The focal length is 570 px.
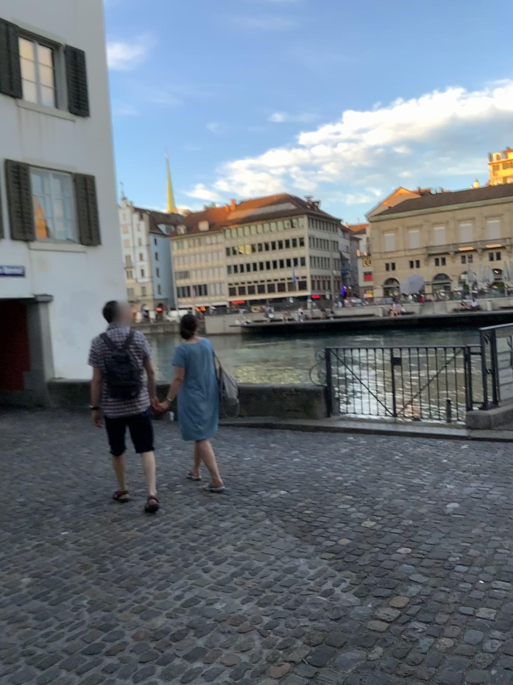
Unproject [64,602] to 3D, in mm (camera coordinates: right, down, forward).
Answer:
(-1016, 1417, 3045)

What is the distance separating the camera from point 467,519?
3959 mm

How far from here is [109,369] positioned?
15.0ft

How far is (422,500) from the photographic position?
4438mm

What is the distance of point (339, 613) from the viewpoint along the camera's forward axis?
9.08ft

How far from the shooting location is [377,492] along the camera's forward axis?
15.5 ft

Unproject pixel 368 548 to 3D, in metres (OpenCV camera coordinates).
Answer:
(0.70, 1.32, 3.54)

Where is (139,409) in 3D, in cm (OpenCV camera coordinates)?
(-94, 60, 462)

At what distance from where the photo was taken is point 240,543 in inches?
147

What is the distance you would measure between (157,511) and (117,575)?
1.16 meters

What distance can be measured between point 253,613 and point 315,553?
2.58ft

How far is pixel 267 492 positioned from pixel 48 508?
183cm

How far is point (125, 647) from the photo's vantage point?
2561 millimetres

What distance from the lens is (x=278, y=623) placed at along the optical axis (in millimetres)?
2697

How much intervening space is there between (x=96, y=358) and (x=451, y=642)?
319cm

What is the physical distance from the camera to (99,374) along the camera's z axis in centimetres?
460
